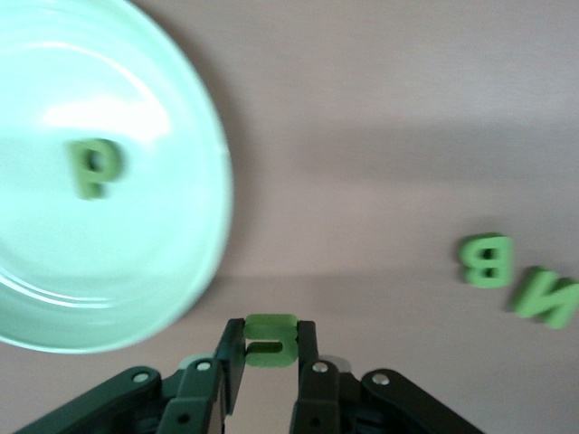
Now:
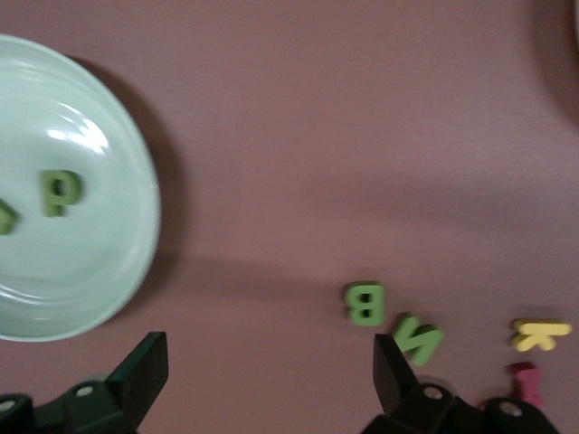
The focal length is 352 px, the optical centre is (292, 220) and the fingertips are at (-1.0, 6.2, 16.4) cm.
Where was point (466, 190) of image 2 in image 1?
out of view
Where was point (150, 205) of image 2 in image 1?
[218, 175]
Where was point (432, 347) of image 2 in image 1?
[572, 305]
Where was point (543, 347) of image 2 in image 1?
out of view
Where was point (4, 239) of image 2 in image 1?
[33, 231]
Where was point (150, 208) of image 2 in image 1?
[218, 178]
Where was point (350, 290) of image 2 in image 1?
[467, 245]
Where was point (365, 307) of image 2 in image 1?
[488, 266]
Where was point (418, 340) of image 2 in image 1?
[554, 298]
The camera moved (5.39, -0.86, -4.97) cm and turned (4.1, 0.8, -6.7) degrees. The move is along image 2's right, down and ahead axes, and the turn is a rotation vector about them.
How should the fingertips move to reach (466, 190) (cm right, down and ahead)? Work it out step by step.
Match in image 1: out of view, so can't triangulate
Depth by eye ≈ 24.0 cm
Right of the camera = (x − centre x) × depth ÷ focal length = (466 − 292) × 24.0 ÷ 352 = 11.9 cm
Down from the camera = (y − centre y) × depth ÷ focal length = (190 − 220) × 24.0 ÷ 352 = -2.0 cm
Offset = (right, down, depth) − fingertips = (11.9, -2.0, 24.0) − (-1.0, 6.2, 16.4) = (12.9, -8.2, 7.6) cm
Between the fingers? no
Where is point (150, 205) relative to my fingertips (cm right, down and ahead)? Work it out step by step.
Match in image 1: (218, 175)
Lens distortion: small
Corrected for the turn = (218, 175) rotated by (-4.1, -0.8, 6.7) degrees = (218, 192)
Parallax in x = 218 − 150 = 68 px
Pixels from centre = 218 − 292 = -74 px
Depth = (focal length × move right − pixels from centre × move ahead) ÷ parallax = (352 × 5.39 − (-74) × (-4.97)) ÷ 68 = (1897.28 − 367.78) ÷ 68 = 1529.5 ÷ 68 = 22.5 cm
Right of the camera = (x − centre x) × depth ÷ focal length = (150 − 292) × 22.5 ÷ 352 = -9.1 cm
Down from the camera = (y − centre y) × depth ÷ focal length = (205 − 220) × 22.5 ÷ 352 = -1.0 cm
Offset = (right, down, depth) − fingertips = (-9.1, -1.0, 22.5) − (-1.0, 6.2, 16.4) = (-8.1, -7.2, 6.1) cm
Between the fingers? no
